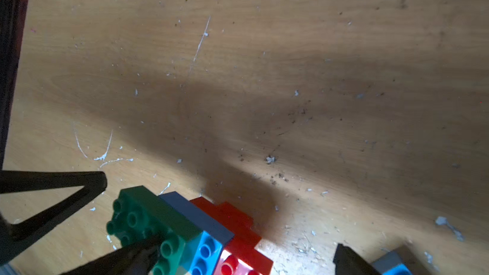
What's the distance from my viewpoint to the square dark blue lego brick at [195, 215], in centimetres? Digits only.
Answer: 13.5
Determine the left-right offset of the square dark blue lego brick at [195, 215] from the fingertips. Use centimetres.
Answer: 2.7 left
